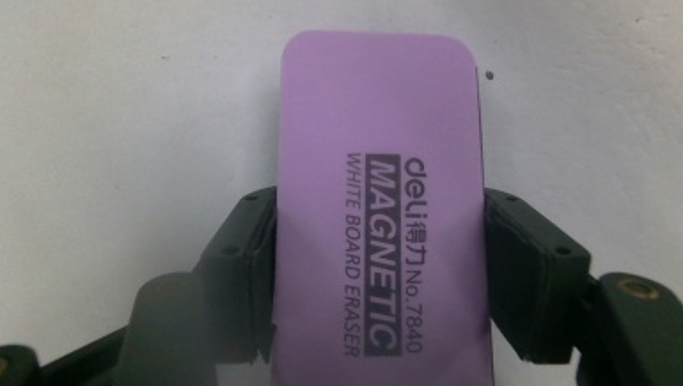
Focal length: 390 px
Of the point at (403, 4) and the point at (66, 323), the more distant from the viewpoint is the point at (403, 4).
The range from the camera to the point at (577, 29) is 13.8 cm.
Of the point at (0, 215) and the point at (192, 300), the one sitting further away is the point at (0, 215).
The image puts the point at (298, 331) at a depth of 8.0 cm.
The distance between the lens and the point at (447, 211) is 8.4 cm.
The distance from the point at (447, 211) to the point at (403, 4) is 8.5 cm.
